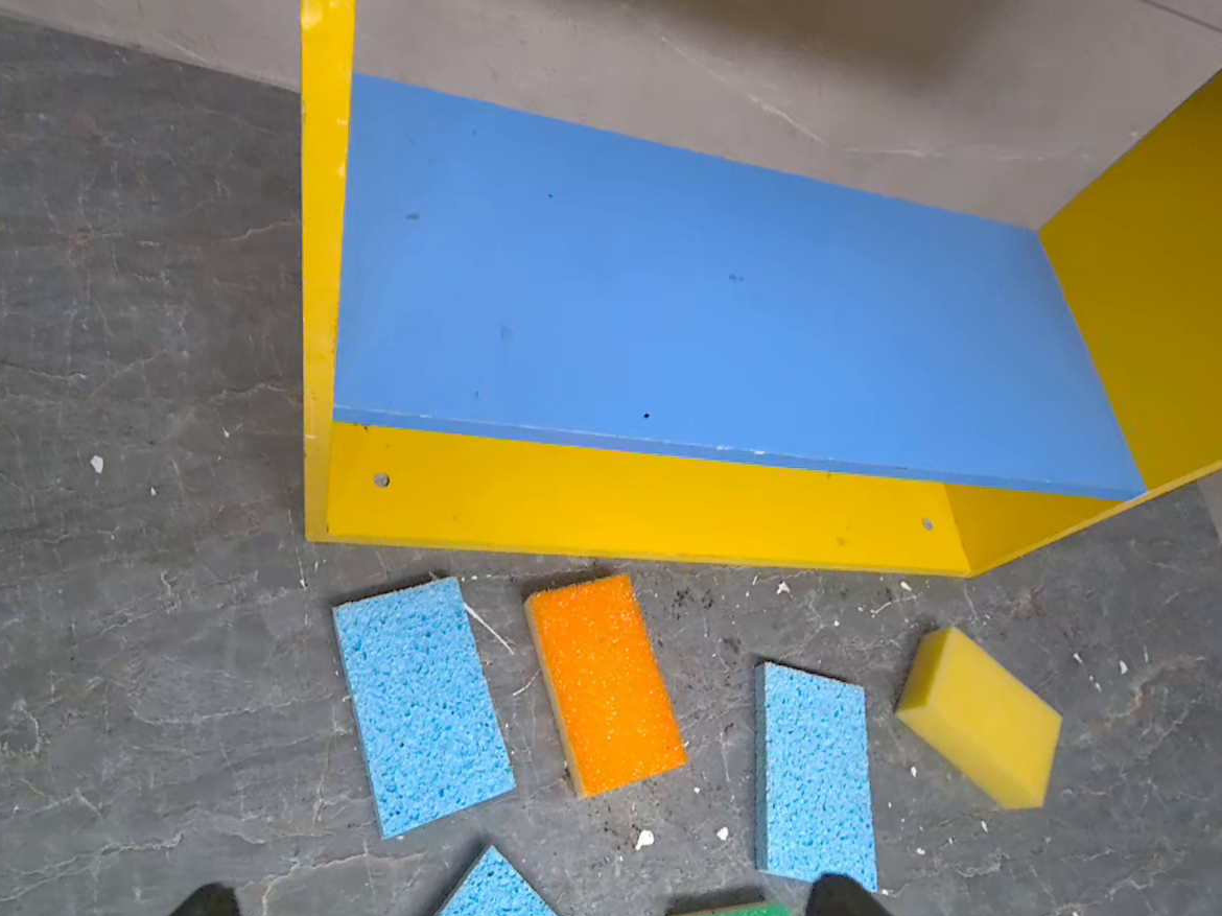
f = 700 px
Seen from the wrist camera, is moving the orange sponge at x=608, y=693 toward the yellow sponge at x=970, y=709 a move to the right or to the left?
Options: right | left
right
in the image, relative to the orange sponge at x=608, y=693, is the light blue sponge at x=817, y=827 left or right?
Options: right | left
right
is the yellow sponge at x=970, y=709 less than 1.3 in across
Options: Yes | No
No
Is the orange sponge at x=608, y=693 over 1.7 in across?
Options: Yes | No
Yes
